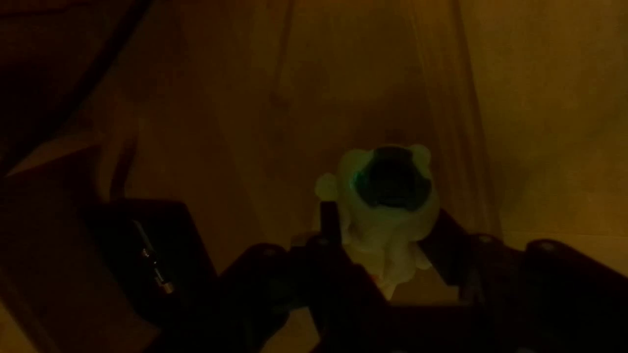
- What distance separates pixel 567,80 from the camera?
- 0.273m
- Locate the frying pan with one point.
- This photo doesn't show any frying pan.
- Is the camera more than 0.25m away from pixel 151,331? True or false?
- true
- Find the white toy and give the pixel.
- 382,230
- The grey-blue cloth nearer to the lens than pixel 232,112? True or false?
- I can't spot any grey-blue cloth.
